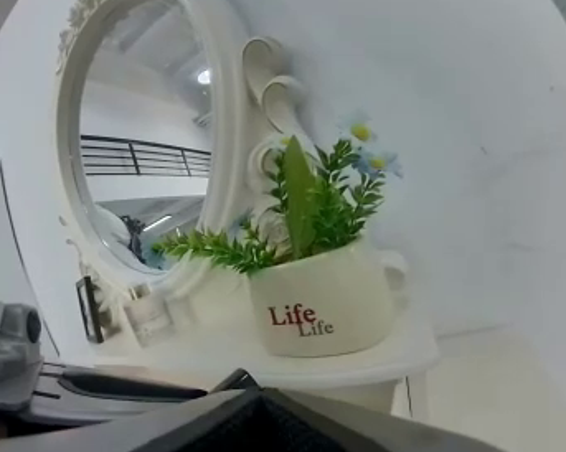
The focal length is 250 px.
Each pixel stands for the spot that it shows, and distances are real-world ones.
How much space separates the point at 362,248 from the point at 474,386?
0.201m

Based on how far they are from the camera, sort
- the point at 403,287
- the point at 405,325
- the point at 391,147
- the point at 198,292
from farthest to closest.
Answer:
the point at 198,292 → the point at 391,147 → the point at 403,287 → the point at 405,325

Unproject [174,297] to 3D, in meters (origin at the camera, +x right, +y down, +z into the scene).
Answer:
(-0.178, 0.114, 0.370)

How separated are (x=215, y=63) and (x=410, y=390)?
1.321 ft

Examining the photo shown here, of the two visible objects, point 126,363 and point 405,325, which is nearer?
point 405,325

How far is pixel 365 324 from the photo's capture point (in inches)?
6.51

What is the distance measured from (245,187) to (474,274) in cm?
29.3

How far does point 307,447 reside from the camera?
0.206ft

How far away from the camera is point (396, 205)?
11.05 inches

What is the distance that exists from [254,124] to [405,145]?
17.2cm

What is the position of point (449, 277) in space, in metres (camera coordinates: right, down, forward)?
(0.198, 0.055, 0.262)

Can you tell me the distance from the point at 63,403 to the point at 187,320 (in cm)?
33.0

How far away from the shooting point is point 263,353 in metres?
0.211

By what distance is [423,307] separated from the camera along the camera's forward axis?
0.664 ft

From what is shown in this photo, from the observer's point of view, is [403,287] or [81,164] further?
[81,164]

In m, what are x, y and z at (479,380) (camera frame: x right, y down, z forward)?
(0.212, 0.152, 0.194)

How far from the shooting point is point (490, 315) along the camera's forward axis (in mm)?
245

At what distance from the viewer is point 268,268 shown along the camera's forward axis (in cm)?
19.0

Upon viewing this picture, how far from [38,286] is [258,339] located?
1245 mm

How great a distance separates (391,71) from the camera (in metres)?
0.263

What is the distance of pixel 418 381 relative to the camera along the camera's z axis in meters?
0.162

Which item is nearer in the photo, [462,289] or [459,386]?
[459,386]

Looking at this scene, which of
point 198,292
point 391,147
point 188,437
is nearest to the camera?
point 188,437
